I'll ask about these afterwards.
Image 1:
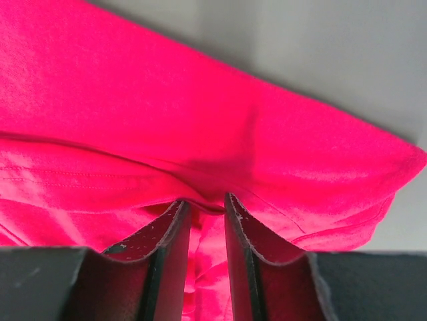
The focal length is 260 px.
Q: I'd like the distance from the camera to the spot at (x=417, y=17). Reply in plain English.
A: Looks like 0.110m.
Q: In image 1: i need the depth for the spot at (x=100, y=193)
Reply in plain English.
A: 0.149m, roughly.
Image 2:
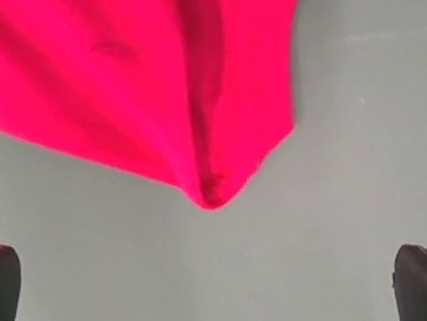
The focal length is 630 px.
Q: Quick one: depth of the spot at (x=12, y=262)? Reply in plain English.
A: 0.143m.
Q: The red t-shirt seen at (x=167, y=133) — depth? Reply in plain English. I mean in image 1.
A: The camera is 0.140m from the red t-shirt seen at (x=167, y=133).
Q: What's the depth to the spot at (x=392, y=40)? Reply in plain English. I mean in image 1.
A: The spot at (x=392, y=40) sits about 0.115m away.
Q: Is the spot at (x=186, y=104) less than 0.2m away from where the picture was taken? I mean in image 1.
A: yes
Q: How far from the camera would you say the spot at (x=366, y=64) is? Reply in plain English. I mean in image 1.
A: Roughly 0.120m from the viewpoint.
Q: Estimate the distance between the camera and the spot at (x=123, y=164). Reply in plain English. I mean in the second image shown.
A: Depth: 0.254m.
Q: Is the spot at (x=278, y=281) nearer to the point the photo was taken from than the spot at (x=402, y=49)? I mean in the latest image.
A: no
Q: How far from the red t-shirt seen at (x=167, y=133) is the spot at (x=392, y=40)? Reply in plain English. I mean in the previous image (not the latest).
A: Approximately 0.114m.
